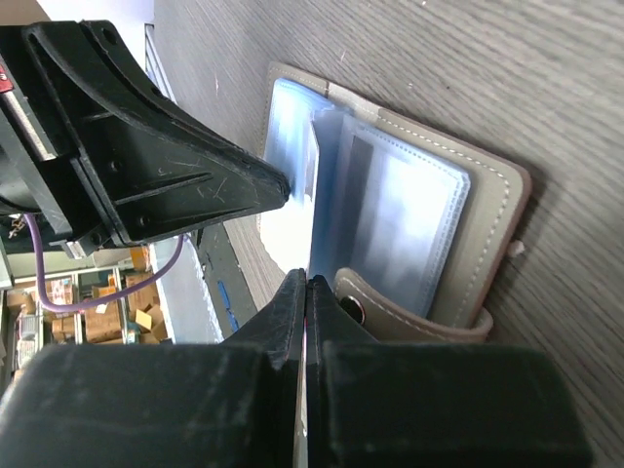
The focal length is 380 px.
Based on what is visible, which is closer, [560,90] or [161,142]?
[560,90]

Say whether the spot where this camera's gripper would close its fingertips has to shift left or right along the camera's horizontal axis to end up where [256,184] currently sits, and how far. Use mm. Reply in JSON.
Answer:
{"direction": "left", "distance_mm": 24}

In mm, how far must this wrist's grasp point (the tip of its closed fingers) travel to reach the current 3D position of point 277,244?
70

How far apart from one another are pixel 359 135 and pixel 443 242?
5.0 centimetres

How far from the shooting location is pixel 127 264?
4224mm

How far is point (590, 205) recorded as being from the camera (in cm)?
8.1

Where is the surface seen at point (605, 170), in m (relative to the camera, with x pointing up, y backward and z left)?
(0.013, -0.078, -0.060)

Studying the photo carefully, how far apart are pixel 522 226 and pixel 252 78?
197 mm

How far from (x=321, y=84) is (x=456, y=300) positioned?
109 millimetres

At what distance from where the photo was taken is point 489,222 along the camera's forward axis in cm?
9.7

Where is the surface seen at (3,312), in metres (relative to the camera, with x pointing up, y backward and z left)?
(-0.745, -3.570, 2.930)

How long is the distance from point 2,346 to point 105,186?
172.30 inches

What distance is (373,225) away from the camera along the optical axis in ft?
0.448

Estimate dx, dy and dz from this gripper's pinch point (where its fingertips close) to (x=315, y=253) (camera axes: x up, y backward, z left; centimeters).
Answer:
(1.0, -0.4, -0.4)

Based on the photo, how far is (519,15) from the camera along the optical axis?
0.089m

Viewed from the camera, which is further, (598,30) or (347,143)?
(347,143)

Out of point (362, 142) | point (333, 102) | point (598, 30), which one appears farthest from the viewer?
point (333, 102)

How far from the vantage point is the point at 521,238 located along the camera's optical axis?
3.77 inches

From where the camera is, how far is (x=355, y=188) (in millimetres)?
142

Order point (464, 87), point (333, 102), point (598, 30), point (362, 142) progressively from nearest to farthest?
point (598, 30) → point (464, 87) → point (362, 142) → point (333, 102)

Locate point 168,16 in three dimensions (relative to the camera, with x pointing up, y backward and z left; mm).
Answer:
(257, -446, 172)

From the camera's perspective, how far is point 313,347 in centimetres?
7.7

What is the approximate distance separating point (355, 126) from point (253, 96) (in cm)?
12.8

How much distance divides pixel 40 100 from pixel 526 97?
17.2cm

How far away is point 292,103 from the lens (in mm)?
182

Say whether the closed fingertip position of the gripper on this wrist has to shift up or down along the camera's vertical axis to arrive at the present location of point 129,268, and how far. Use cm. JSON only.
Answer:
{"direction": "down", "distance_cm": 37.1}

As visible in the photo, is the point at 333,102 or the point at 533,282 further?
the point at 333,102
